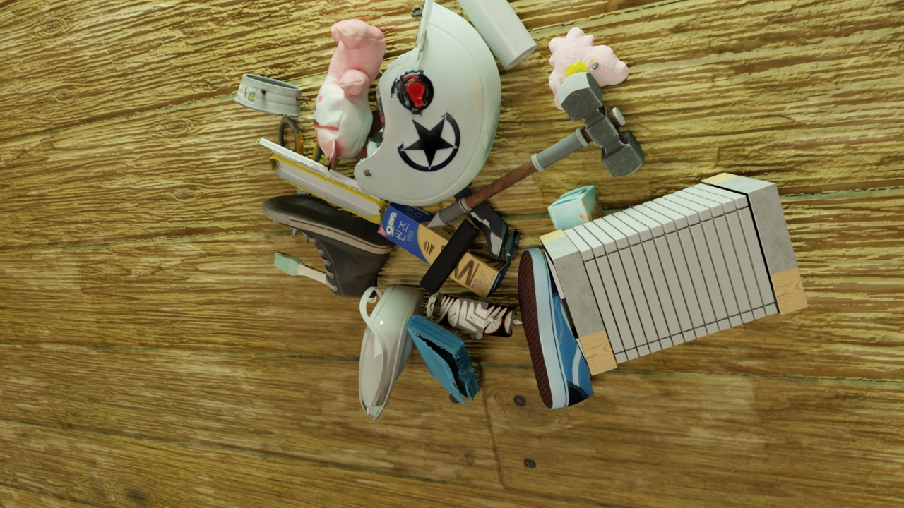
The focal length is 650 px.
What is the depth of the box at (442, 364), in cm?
99.9
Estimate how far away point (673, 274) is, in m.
0.70
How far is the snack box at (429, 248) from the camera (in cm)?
100.2
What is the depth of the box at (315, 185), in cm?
102.2
